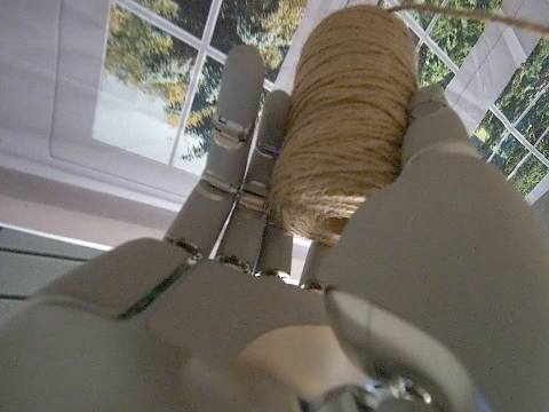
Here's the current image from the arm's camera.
Question: how far away is the point at column 293, row 210 from the camera in this shot
Use cm. Just the number.
Answer: 10.3

Question: In this image, is the point at column 512, row 276 over 10 centimeters away from the camera? Write 1 for yes and 0 for no.
Answer: 0

Question: Camera-to-point at column 101, row 73 range, in cm? Just the number.
Answer: 41.5

